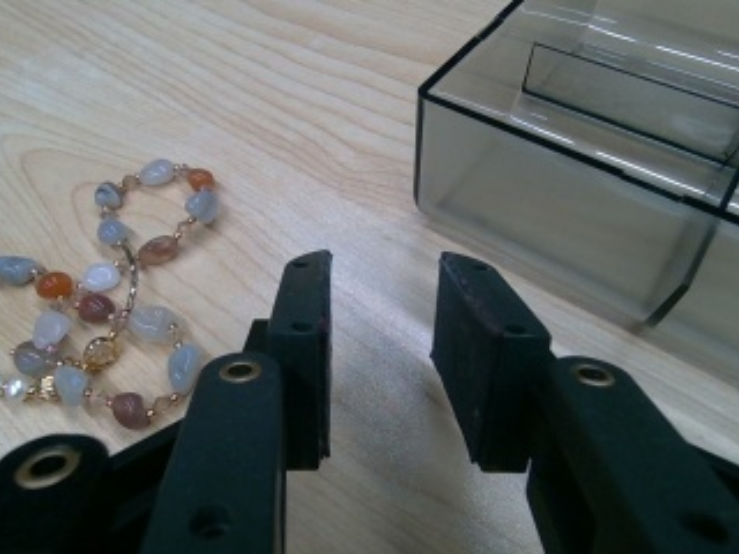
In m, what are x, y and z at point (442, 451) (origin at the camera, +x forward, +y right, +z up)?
(0.107, 0.015, -0.037)

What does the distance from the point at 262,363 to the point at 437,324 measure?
41mm

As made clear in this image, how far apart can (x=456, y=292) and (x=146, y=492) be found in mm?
56

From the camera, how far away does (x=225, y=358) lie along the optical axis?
2.75 inches

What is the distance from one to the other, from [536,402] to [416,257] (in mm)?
68

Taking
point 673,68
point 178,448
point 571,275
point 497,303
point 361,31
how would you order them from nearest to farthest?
point 178,448
point 497,303
point 571,275
point 673,68
point 361,31

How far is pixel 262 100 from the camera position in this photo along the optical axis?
177 millimetres

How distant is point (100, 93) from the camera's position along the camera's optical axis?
0.182m

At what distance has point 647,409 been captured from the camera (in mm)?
63

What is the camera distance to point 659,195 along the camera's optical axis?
0.285 feet

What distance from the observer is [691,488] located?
51 mm

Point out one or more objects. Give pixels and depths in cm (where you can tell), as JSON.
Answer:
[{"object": "smoky clear plastic divider box", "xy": [594, 197]}, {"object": "table", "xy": [199, 70], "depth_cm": 18.8}]

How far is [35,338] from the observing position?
123mm

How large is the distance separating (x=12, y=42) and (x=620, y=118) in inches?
9.46

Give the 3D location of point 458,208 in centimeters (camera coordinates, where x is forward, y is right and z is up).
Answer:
(12.7, 2.2, 1.7)

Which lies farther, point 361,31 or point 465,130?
point 361,31

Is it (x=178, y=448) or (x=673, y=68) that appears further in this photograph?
(x=673, y=68)

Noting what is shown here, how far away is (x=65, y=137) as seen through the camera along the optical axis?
16.8 centimetres
